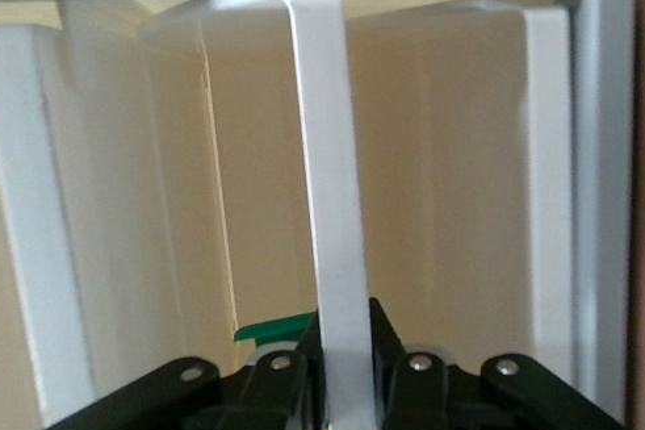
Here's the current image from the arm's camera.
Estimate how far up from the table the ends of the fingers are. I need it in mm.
84 mm
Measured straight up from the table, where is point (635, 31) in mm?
0 mm
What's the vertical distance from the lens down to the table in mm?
105 mm
